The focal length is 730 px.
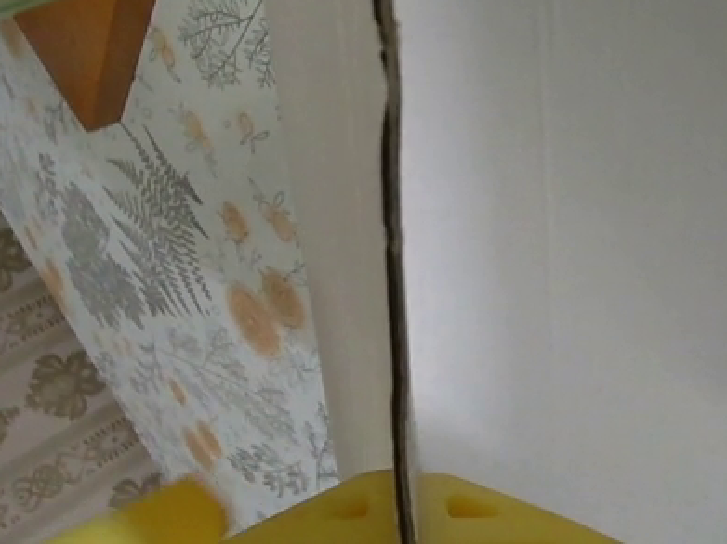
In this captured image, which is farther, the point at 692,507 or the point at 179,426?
the point at 179,426

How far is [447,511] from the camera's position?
0.266 feet

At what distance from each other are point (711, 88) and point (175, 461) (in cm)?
54.3

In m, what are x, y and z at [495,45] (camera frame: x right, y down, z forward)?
(0.031, -0.053, 0.167)

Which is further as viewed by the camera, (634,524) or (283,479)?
(283,479)

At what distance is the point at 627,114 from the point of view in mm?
148

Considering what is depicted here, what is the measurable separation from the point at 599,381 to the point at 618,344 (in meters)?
0.016

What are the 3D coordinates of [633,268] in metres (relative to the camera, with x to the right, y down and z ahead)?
(0.062, -0.001, 0.164)

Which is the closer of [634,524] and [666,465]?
[666,465]

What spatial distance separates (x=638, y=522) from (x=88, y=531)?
0.473 ft

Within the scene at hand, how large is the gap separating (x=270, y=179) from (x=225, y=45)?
52mm

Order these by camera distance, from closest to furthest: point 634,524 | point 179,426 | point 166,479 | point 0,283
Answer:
1. point 634,524
2. point 179,426
3. point 166,479
4. point 0,283

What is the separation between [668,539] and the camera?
19.9 centimetres

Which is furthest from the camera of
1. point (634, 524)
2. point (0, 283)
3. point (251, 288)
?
point (0, 283)

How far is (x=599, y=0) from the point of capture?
14.3 cm

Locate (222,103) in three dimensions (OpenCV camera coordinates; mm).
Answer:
(-54, -65, 280)

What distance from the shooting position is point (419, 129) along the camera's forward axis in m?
0.196

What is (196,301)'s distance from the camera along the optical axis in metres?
0.398

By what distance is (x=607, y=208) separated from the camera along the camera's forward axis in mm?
162

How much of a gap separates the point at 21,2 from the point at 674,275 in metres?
0.189

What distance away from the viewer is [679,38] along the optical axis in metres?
0.133

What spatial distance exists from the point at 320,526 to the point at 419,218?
0.143 metres

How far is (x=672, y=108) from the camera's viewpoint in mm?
140
